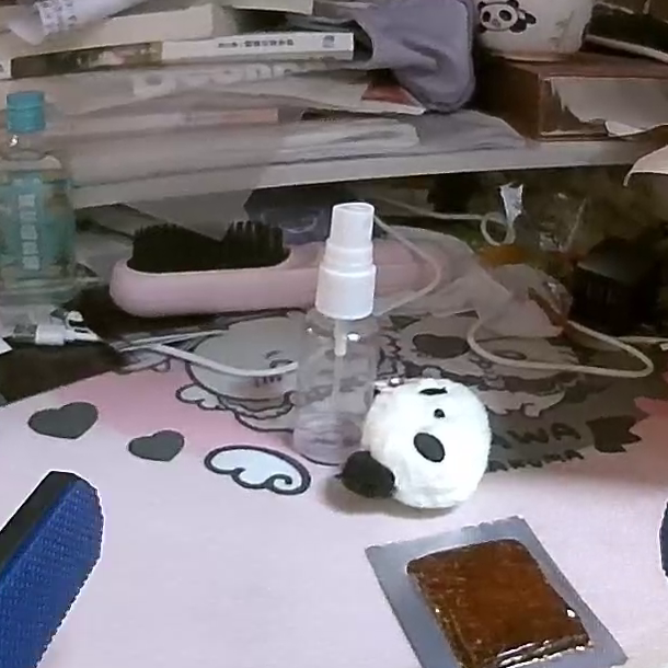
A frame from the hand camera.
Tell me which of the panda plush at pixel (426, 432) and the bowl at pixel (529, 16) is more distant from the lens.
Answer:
The more distant is the bowl.
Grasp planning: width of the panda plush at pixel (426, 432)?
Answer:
Looks like 45 mm.
